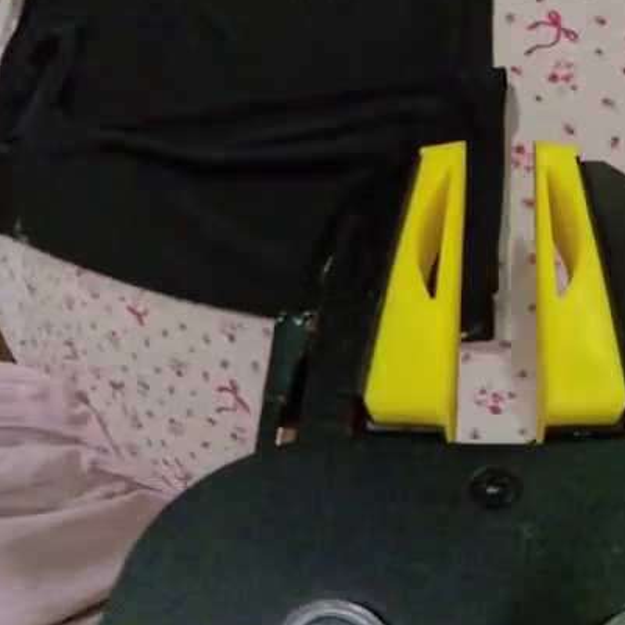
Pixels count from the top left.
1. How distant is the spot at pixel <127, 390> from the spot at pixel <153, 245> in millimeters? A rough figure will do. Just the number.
155
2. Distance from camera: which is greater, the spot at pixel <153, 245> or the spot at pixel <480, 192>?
spot at pixel <153, 245>
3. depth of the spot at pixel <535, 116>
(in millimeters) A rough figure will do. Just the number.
215
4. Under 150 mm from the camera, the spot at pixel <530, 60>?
no
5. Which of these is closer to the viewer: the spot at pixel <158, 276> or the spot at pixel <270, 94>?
spot at pixel <270, 94>
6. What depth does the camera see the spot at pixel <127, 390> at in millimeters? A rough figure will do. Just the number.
457
